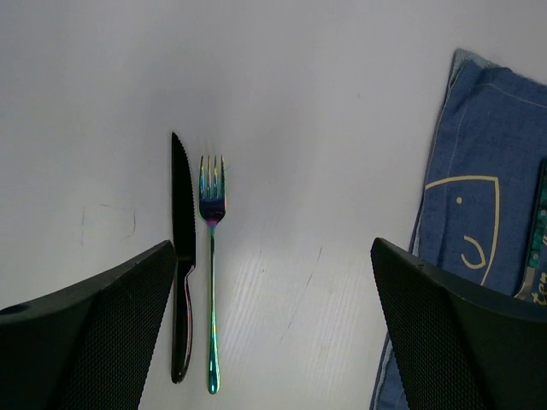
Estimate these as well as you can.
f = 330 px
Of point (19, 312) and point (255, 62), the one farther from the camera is point (255, 62).
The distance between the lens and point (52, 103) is 268 mm.
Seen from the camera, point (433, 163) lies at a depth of 327 mm.
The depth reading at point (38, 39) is 264 mm.
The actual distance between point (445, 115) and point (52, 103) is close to 353 mm.
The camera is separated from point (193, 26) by 285 mm.
